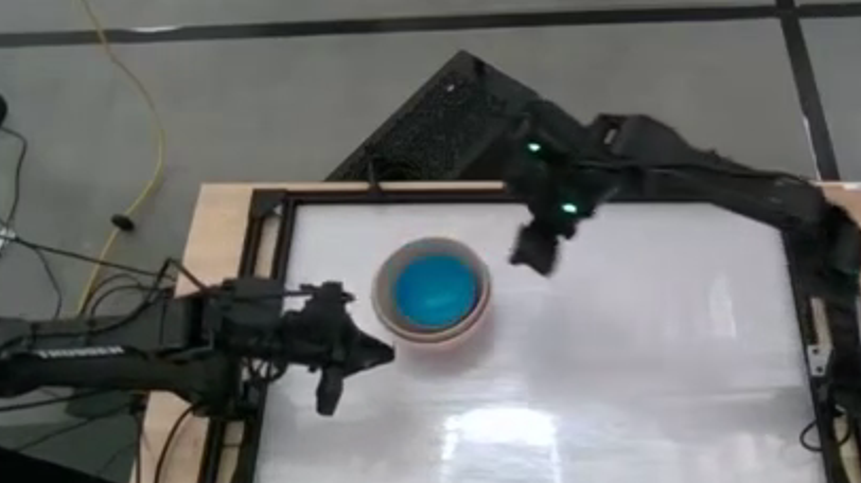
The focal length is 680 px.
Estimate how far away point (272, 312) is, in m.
0.745
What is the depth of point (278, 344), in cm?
81.2
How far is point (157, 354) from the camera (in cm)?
77.0
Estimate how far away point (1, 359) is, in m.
0.744
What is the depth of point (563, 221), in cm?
82.8
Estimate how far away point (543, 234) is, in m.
0.826
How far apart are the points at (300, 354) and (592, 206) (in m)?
0.399
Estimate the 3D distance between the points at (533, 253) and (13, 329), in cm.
59.0
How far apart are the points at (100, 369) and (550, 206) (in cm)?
60.5
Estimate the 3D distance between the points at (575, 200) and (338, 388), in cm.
35.5
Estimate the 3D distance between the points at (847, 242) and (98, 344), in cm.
83.2
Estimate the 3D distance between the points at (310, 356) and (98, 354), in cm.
23.5
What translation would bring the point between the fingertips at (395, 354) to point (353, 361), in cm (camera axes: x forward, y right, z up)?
-3.0, -4.9, -0.5
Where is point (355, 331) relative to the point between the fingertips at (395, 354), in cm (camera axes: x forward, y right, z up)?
-2.6, -4.7, 3.3
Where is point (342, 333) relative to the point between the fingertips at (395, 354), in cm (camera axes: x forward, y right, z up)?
-2.5, -6.4, 3.0
